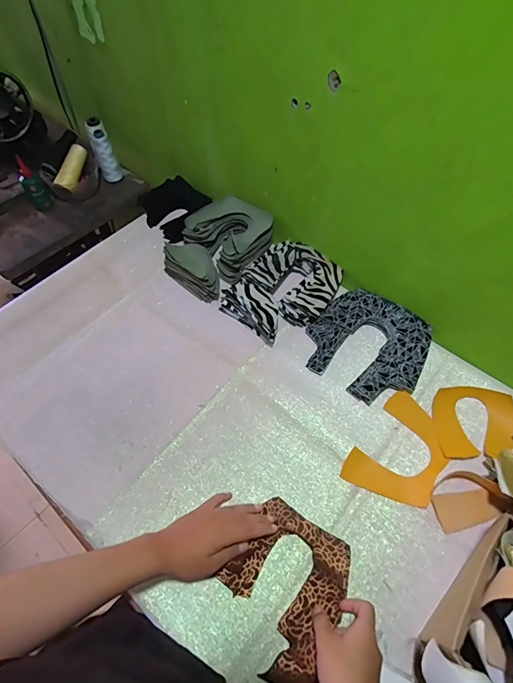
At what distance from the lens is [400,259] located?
0.64 m

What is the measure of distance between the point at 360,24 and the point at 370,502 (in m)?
0.60

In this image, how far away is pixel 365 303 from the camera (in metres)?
0.70

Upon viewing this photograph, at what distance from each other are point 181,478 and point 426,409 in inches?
15.86

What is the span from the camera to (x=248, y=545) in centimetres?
49.4

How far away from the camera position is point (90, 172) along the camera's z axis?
89.9cm

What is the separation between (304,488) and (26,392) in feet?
1.60

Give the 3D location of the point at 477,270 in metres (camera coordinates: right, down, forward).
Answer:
(0.313, -0.101, 0.541)

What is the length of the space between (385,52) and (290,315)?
0.39 metres

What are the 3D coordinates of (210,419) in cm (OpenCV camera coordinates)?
(-7.3, 12.4, 61.0)

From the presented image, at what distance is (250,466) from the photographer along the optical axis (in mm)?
573

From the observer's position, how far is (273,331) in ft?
2.13

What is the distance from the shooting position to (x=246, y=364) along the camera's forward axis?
660 mm

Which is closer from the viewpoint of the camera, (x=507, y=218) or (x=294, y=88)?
(x=507, y=218)

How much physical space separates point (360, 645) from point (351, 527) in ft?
0.47

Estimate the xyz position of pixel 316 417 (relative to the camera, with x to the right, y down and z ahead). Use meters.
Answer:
(0.096, 0.121, 0.612)

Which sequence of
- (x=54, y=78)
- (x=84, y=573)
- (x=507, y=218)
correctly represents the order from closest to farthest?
(x=84, y=573), (x=507, y=218), (x=54, y=78)

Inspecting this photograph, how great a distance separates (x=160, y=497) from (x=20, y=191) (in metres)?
0.80

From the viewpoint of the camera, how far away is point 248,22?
0.54 metres

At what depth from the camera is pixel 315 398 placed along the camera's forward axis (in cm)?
62.8

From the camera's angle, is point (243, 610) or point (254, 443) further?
point (254, 443)

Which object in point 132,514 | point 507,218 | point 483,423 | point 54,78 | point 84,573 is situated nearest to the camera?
point 84,573

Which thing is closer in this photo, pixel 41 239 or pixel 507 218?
pixel 507 218
